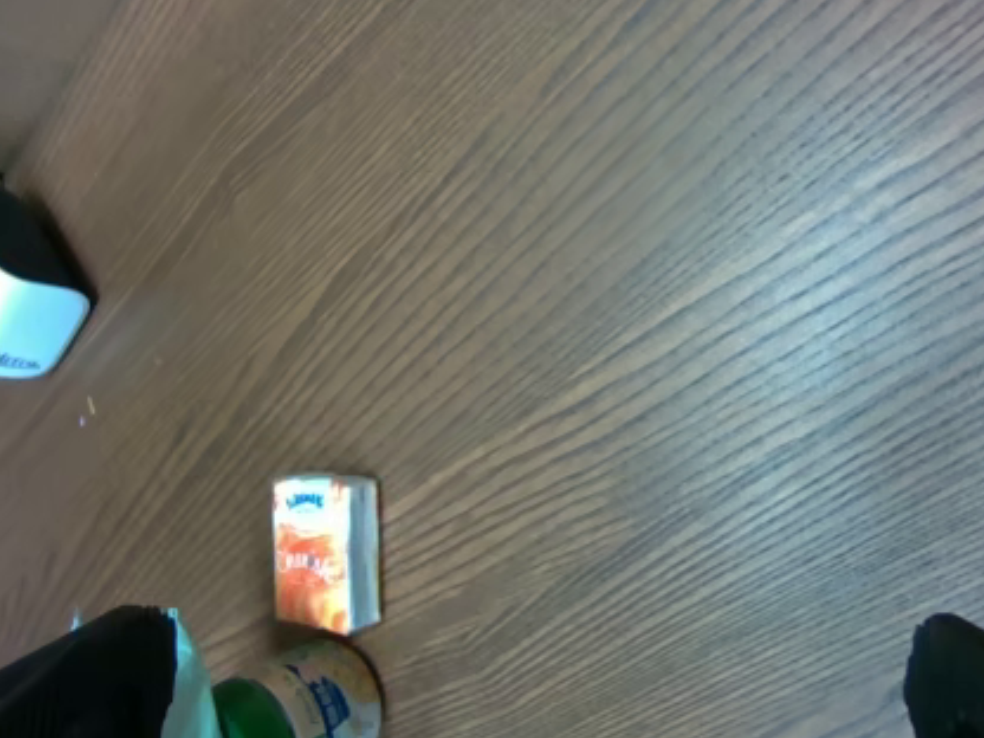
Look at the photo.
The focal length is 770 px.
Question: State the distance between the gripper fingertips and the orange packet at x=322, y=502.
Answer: around 30.9 centimetres

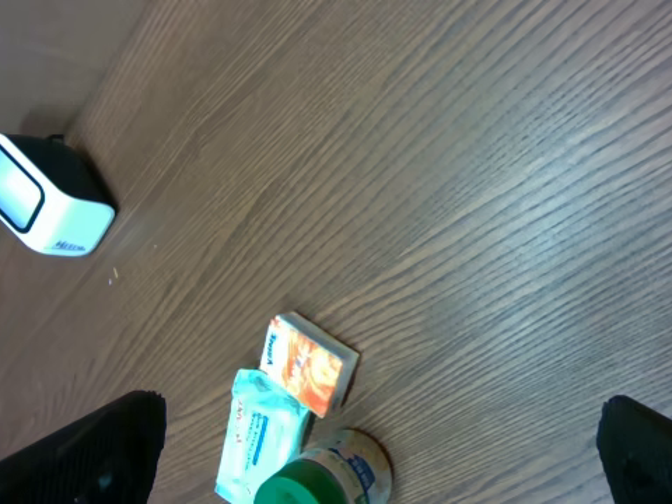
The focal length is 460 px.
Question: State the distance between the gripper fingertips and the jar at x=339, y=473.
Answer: around 24.5 centimetres

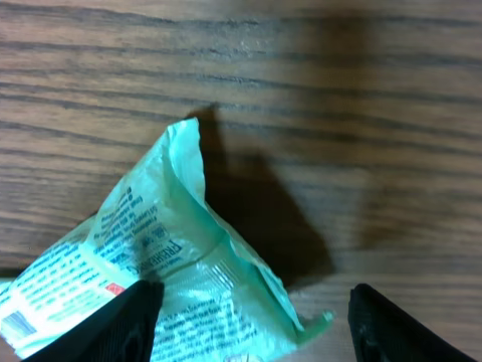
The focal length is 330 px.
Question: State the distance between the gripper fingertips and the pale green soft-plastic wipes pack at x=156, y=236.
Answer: around 3.4 centimetres

